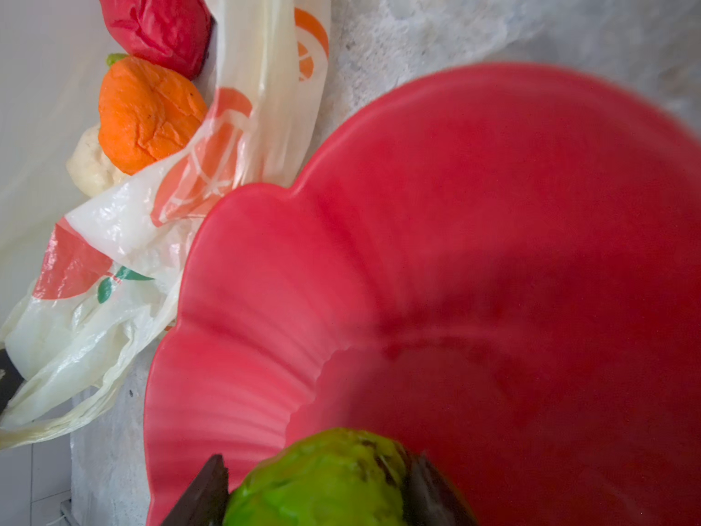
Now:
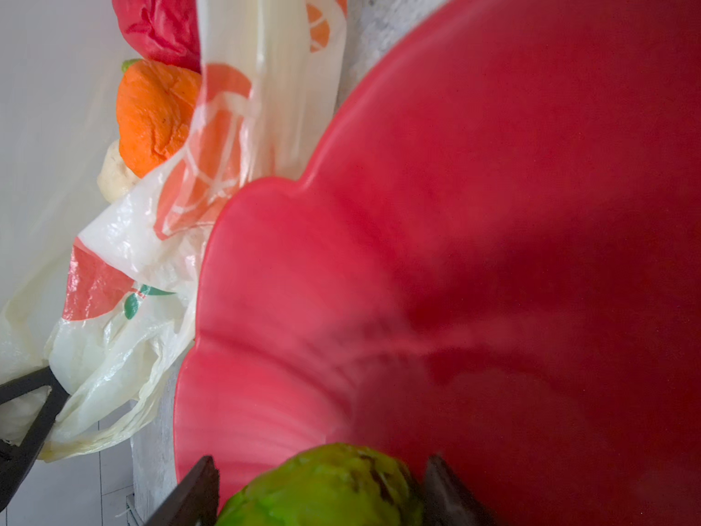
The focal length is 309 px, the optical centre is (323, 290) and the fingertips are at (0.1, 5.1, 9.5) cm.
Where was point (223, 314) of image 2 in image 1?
[205, 299]
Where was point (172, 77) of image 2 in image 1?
[158, 77]
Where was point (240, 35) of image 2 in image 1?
[248, 67]
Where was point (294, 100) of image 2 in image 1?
[283, 119]
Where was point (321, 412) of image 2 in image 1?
[292, 396]
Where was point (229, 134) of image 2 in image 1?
[229, 143]
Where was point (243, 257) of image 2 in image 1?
[230, 248]
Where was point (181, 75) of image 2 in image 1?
[167, 76]
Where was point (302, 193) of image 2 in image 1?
[291, 200]
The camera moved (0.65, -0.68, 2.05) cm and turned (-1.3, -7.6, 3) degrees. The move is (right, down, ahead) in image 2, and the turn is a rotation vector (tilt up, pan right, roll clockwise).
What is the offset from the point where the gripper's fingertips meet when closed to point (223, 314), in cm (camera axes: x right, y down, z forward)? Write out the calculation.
Match in image 1: (205, 299)
Lens distortion: small
Without the rotation = (205, 299) rotated by (1.3, 7.6, -3) degrees = (250, 297)
Disparity in x = 250 − 223 = 27 px
Pixels from centre = 250 − 323 = -73 px
Depth = (focal length × move right − pixels from centre × move ahead) / disparity = (309 × 0.65 − (-73) × 2.05) / 27 = (200.85 − (-149.65)) / 27 = 350.5 / 27 = 13.0 cm
Right of the camera = (x − centre x) × depth / focal length = (223 − 323) × 13.0 / 309 = -4.2 cm
Down from the camera = (y − centre y) × depth / focal length = (314 − 290) × 13.0 / 309 = 1.0 cm
Offset = (right, down, depth) − fingertips = (-4.2, 1.0, 13.0) − (0.1, 5.1, 9.5) = (-4.3, -4.1, 3.5) cm
Between the fingers? no
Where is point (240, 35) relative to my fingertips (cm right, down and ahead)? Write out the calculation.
Match in image 1: (248, 67)
Lens distortion: small
Without the rotation = (248, 67) rotated by (1.3, 7.6, -3) degrees = (278, 65)
Disparity in x = 278 − 240 = 38 px
Pixels from centre = 278 − 323 = -45 px
Depth = (focal length × move right − pixels from centre × move ahead) / disparity = (309 × 0.65 − (-45) × 2.05) / 38 = (200.85 − (-92.25)) / 38 = 293.1 / 38 = 7.7 cm
Right of the camera ≈ -2.1 cm
Down from the camera ≈ -5.9 cm
Offset = (right, down, depth) − fingertips = (-2.1, -5.9, 7.7) − (0.1, 5.1, 9.5) = (-2.2, -11.0, -1.8) cm
Between the fingers? no
